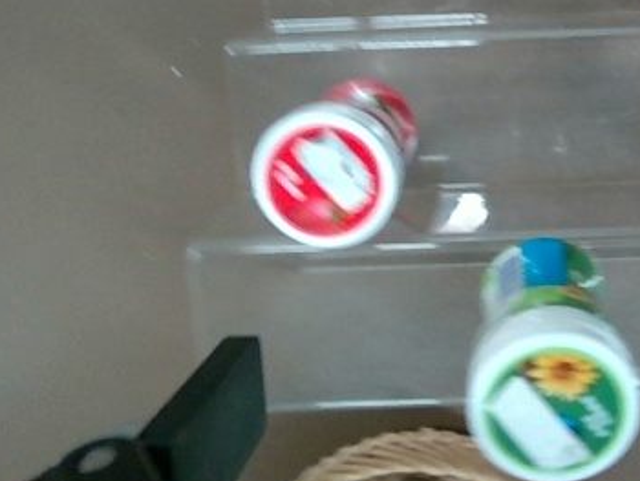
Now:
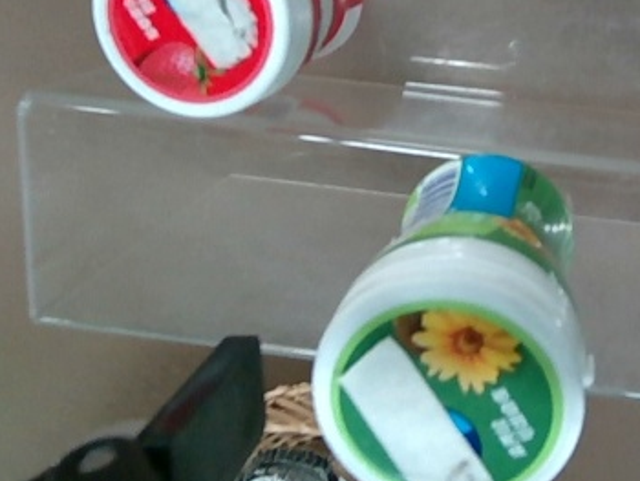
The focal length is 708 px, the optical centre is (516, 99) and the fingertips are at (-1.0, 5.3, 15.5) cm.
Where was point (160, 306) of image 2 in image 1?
[308, 384]
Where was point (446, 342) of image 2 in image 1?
[549, 372]
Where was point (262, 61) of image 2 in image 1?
[377, 202]
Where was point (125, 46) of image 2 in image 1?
[280, 207]
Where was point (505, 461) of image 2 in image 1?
[596, 440]
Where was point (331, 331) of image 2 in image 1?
[479, 378]
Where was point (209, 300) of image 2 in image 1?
[346, 374]
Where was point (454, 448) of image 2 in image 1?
[563, 439]
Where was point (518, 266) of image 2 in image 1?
[583, 318]
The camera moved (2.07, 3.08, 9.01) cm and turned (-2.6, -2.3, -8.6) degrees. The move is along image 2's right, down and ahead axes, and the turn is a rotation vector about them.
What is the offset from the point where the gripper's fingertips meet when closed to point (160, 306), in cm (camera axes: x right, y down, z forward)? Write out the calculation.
Match in image 1: (308, 384)
Lens distortion: small
Corrected for the turn = (308, 384) rotated by (2.6, 2.3, 8.6) degrees = (305, 313)
Disparity in x = 305 − 160 = 145 px
Pixels from centre = 305 − 516 = -211 px
Depth = (focal length × move right − pixels from centre × move ahead) / disparity = (708 × 2.07 − (-211) × 9.01) / 145 = (1465.56 − (-1901.11)) / 145 = 3366.67 / 145 = 23.2 cm
Right of the camera ≈ -11.8 cm
Down from the camera ≈ 6.9 cm
From the fingertips = (right, down, depth) − fingertips = (-11.8, 6.9, 23.2) − (-1.0, 5.3, 15.5) = (-10.8, 1.6, 7.7) cm
Between the fingers? no
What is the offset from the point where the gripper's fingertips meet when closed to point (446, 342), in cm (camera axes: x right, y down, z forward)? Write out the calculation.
Match in image 1: (549, 372)
Lens distortion: small
Corrected for the turn = (549, 372) rotated by (2.6, 2.3, 8.6) degrees = (538, 340)
Disparity in x = 538 − 446 = 92 px
Pixels from centre = 538 − 516 = 22 px
Depth = (focal length × move right − pixels from centre × move ahead) / disparity = (708 × 2.07 − 22 × 9.01) / 92 = (1465.56 − 198.22) / 92 = 1267.34 / 92 = 13.8 cm
Right of the camera = (x − centre x) × depth / focal length = (446 − 516) × 13.8 / 708 = -1.4 cm
Down from the camera = (y − centre y) × depth / focal length = (342 − 99) × 13.8 / 708 = 4.7 cm
From the fingertips = (right, down, depth) − fingertips = (-1.4, 4.7, 13.8) − (-1.0, 5.3, 15.5) = (-0.4, -0.6, -1.7) cm
Between the fingers? yes
